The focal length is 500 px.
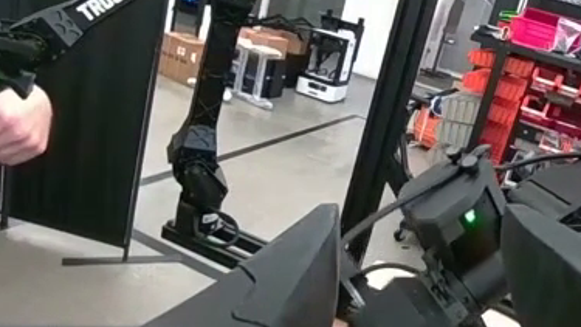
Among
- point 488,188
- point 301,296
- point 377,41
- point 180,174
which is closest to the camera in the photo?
point 301,296

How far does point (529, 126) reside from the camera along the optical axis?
2.077 m

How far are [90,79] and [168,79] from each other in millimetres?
2417

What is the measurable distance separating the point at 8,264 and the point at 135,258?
414mm

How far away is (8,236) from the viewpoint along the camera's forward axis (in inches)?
83.69

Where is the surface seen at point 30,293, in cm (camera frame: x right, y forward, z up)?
(-84.6, 183.6, -42.7)

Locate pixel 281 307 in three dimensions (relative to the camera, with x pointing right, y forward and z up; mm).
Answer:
(-1, 64, -18)

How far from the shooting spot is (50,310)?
5.805 ft

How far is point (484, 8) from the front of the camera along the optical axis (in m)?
4.313

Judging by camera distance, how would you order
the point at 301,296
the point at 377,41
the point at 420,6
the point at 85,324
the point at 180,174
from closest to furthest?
the point at 301,296, the point at 420,6, the point at 180,174, the point at 85,324, the point at 377,41

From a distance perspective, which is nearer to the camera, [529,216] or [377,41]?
[529,216]

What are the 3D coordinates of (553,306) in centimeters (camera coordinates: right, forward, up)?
(4.3, 7.7, -2.3)

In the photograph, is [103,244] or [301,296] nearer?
[301,296]

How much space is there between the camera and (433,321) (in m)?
0.363

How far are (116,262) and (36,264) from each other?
263mm

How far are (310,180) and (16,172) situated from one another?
65.55 inches

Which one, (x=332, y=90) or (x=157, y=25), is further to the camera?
(x=332, y=90)

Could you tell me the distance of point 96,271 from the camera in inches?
78.67

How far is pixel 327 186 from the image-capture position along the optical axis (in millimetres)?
3229

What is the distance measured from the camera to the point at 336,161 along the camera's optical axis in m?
3.723

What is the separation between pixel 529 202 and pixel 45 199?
206.7cm

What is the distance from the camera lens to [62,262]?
2019 mm

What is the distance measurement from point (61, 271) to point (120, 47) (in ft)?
2.735
